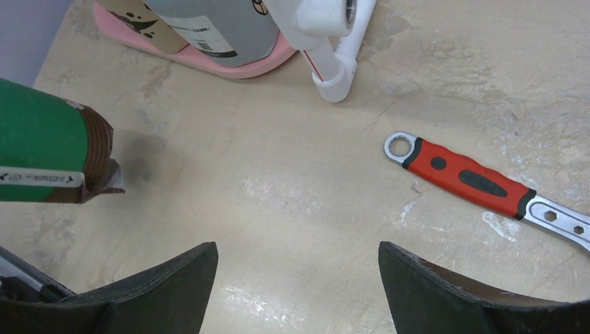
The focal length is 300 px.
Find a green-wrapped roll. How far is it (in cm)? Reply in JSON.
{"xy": [58, 166], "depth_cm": 28.3}
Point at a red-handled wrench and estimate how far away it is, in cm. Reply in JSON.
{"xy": [451, 170], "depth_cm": 27.7}
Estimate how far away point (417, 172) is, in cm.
29.1
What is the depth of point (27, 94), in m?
0.28
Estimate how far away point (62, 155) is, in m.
0.28
